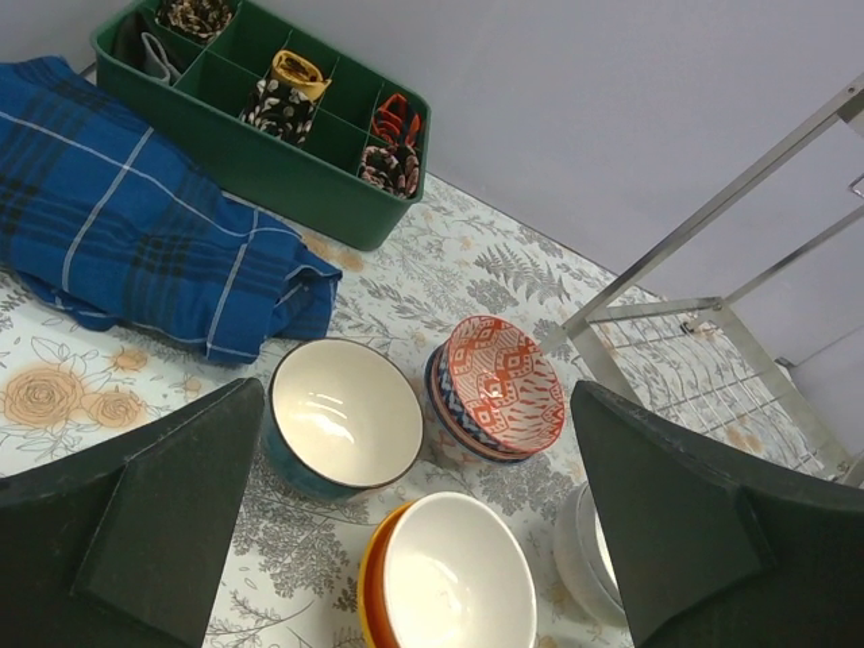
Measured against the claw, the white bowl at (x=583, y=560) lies right.
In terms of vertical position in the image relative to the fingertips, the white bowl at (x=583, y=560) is further down.
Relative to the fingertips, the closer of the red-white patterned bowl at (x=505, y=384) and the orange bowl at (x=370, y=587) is the orange bowl.
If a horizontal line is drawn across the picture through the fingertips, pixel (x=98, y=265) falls above it.
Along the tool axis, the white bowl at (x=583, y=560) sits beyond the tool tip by 1.3 inches.
